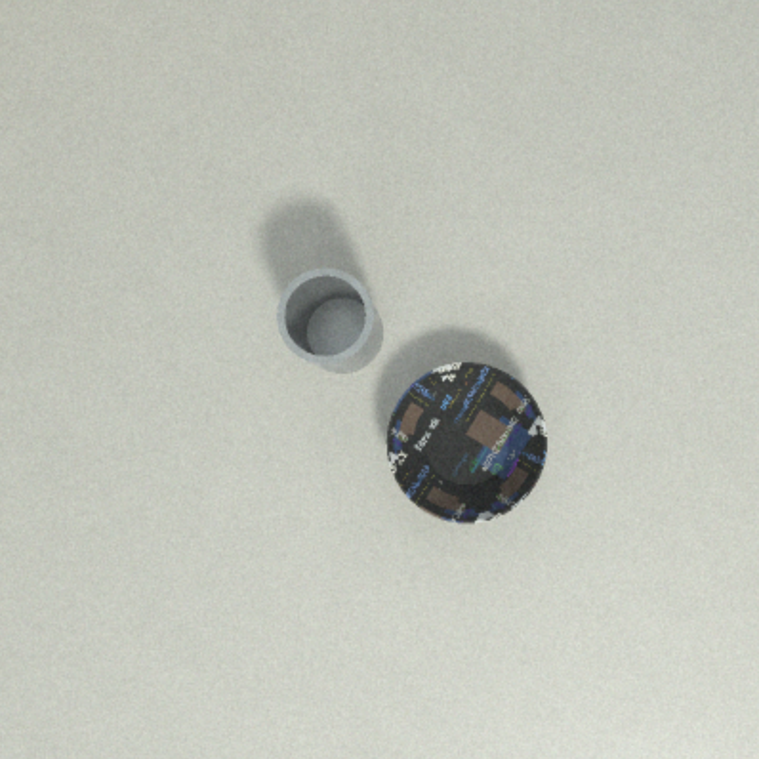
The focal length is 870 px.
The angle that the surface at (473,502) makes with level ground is 49°.
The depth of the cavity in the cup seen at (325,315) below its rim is 7.1 centimeters.
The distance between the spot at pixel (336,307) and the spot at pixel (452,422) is 11.6 centimeters.
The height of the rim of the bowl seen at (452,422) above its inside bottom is 2.8 centimeters.
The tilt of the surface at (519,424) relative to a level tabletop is 47°.
